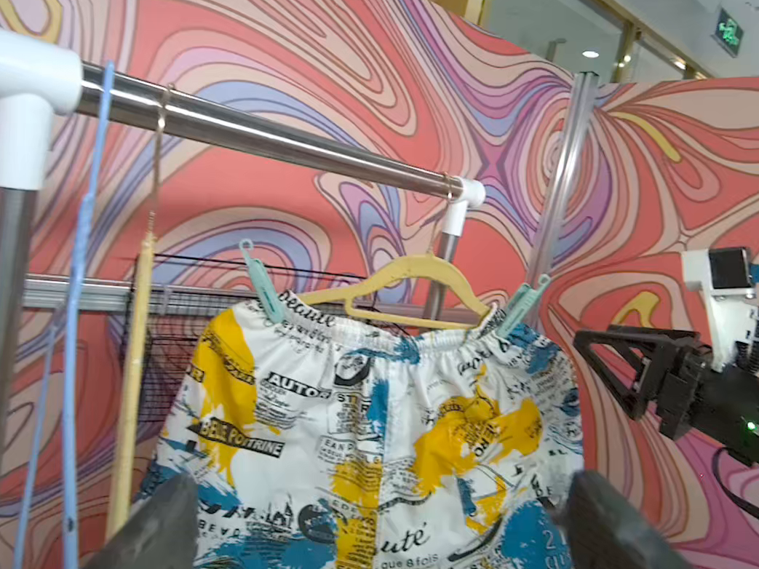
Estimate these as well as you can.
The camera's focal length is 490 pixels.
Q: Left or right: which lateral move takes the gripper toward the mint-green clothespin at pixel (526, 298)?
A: Right.
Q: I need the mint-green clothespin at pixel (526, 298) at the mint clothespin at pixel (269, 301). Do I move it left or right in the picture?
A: Left.
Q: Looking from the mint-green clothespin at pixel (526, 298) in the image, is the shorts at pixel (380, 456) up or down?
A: Down.
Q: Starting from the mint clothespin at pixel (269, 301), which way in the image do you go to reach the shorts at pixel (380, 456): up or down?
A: Down.
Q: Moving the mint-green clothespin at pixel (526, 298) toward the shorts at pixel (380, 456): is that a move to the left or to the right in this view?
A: Left.
